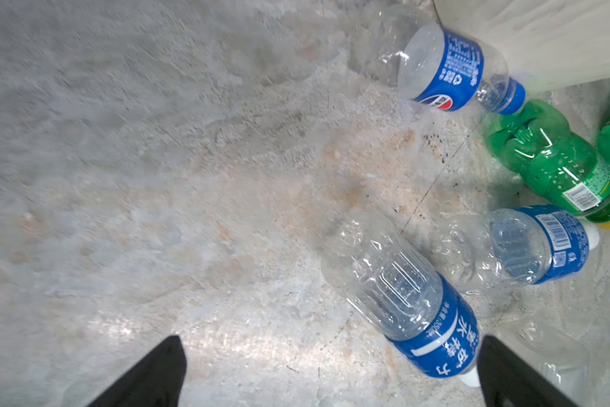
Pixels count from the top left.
> To swap the blue-labelled bottle at 387,280 and the green bottle at 532,140, which way should someone at the camera slide the green bottle at 532,140, right or left? Answer in JSON.
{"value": "left"}
> If I poke the left side of the green bottle at 532,140, as seen in the image, does it move closer to the blue-labelled bottle at 387,280? Answer in JSON.
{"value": "no"}
